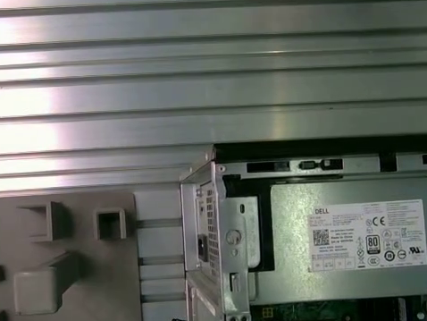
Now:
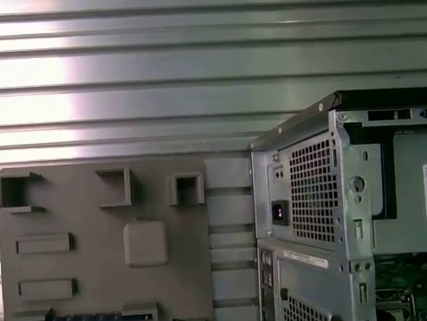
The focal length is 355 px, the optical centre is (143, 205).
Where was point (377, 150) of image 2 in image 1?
[254, 203]
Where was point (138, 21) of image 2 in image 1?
[71, 54]
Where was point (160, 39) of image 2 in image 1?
[92, 72]
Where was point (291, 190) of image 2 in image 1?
[208, 228]
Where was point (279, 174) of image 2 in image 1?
[202, 209]
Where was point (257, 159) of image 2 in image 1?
[187, 191]
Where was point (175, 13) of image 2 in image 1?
[107, 47]
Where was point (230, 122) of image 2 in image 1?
[161, 155]
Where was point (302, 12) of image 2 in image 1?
[233, 45]
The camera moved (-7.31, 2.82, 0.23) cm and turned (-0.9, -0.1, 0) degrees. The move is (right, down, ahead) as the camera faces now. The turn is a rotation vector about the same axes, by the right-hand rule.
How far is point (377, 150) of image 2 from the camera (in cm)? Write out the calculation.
Same point in image 1: (254, 203)
Lens distortion: small
With the camera's turn undone = (254, 203) rotated by (0.9, 0.1, 0) degrees = (255, 197)
Disparity in x = 255 - 377 = -122 px
Pixels from centre = 255 - 143 = 112 px
Depth = (focal length · move right - pixels from centre · move ahead) / disparity = (355 · (-7.31) - 112 · 0.23) / (-122) = (-2595.05 - 25.76) / (-122) = -2620.81 / (-122) = 21.5 cm
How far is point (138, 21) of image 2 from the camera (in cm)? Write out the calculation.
Same point in image 1: (71, 54)
Lens distortion: small
With the camera's turn undone = (71, 54) rotated by (0.9, 0.1, 0) degrees = (71, 47)
Disparity in x = 71 - 138 = -67 px
Pixels from centre = 71 - 143 = -72 px
Depth = (focal length · move right - pixels from centre · move ahead) / disparity = (355 · (-7.31) - (-72) · 0.23) / (-67) = (-2595.05 - (-16.56)) / (-67) = -2578.49 / (-67) = 38.5 cm
